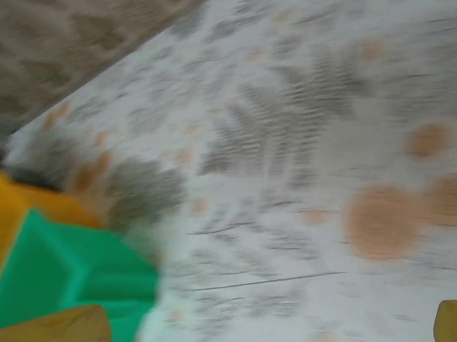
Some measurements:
### Work out how far the gripper fingertips are from the blurred green bin at (64, 260). Tell me briefly.
20.5 centimeters from the fingertips.

